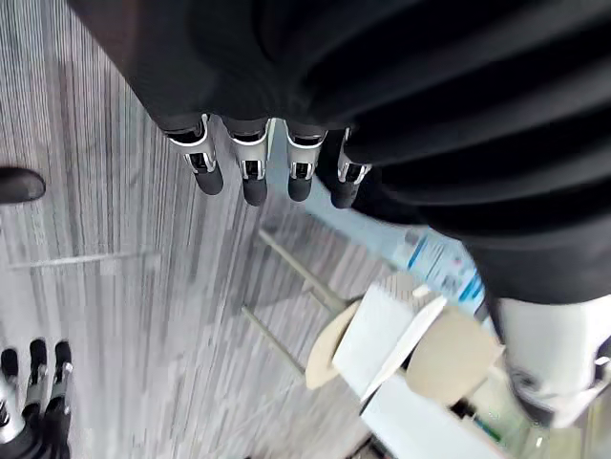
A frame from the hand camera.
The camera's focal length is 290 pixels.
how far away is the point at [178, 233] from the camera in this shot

81.6 centimeters.

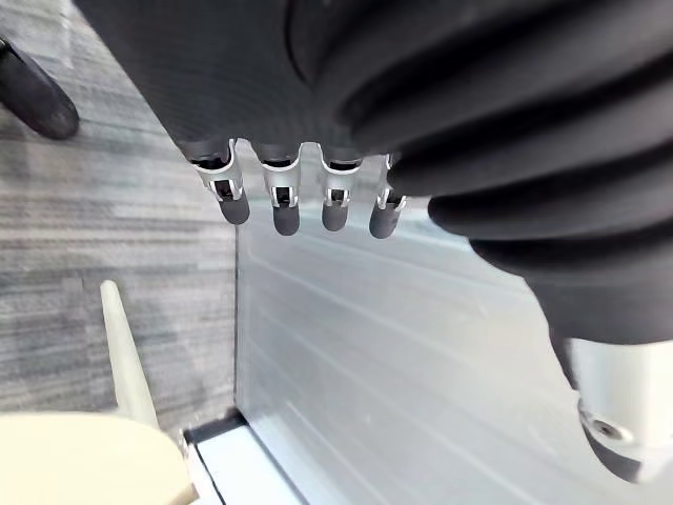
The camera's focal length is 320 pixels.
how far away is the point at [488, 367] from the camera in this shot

28.4 centimeters.

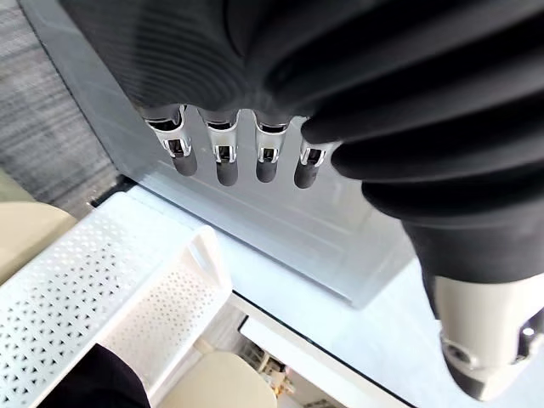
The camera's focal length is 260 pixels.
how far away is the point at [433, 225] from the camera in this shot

6.1 centimeters.

